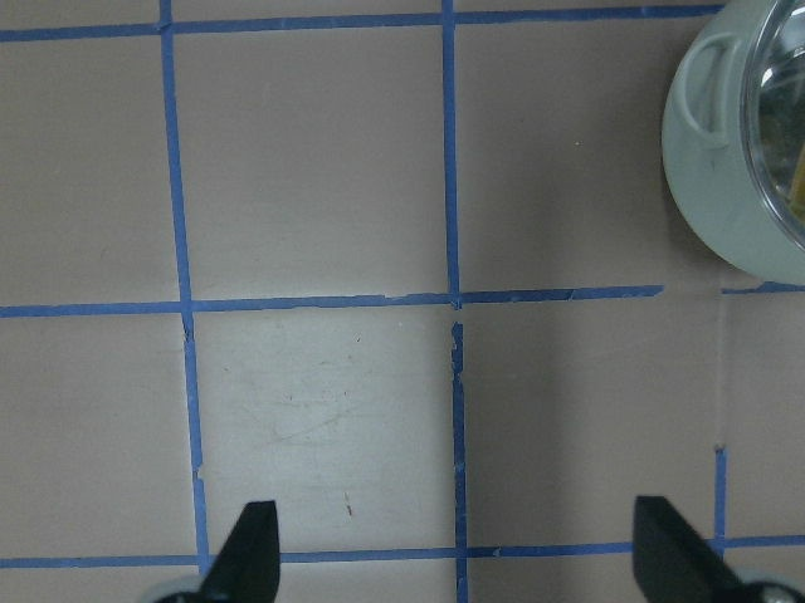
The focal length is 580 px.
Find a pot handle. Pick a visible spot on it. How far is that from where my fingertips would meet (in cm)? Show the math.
Where the fingertips would meet: at (451, 512), depth: about 16.0 cm
Pot handle: at (713, 138), depth: about 38.7 cm
Ahead = object depth - fingertip depth = 38.7 - 16.0 = 22.7 cm
Right of the fingertips: about 19.2 cm
Down from the fingertips: about -16.7 cm
Total distance = sqrt(ahead^2 + right^2 + down^2) = sqrt(22.7^2 + 19.2^2 + (-16.7)^2) = 34.1 cm
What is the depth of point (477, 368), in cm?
52.8
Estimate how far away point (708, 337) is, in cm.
52.5
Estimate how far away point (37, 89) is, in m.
0.503
